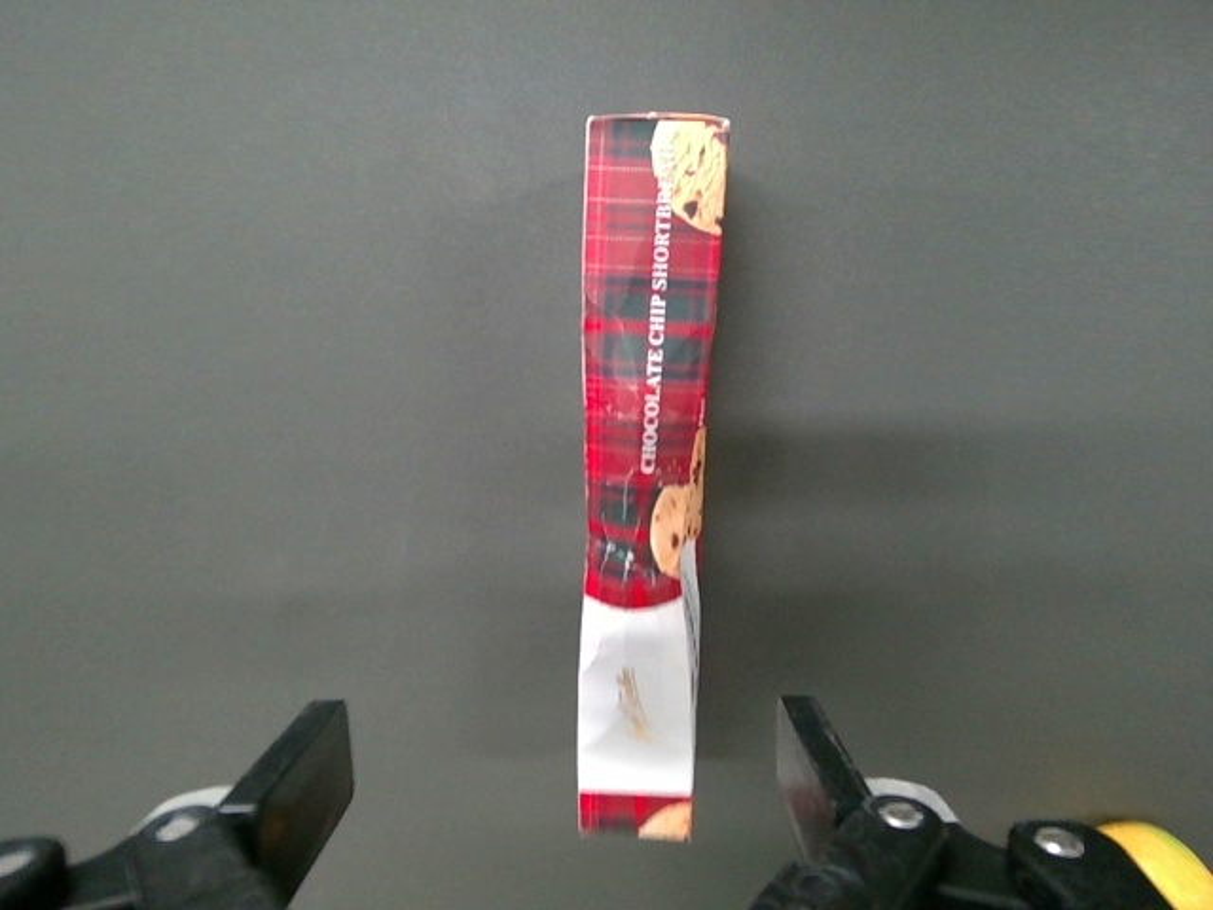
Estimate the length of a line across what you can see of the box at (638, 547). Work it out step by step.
Real span ≈ 23.2 cm
Edge pixels: (625, 831), (658, 112)
Span in the image = √((658 − 625)² + (831 − 112)²) = 720 px
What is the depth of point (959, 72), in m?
0.271
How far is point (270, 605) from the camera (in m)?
0.334
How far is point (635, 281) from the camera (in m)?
0.213
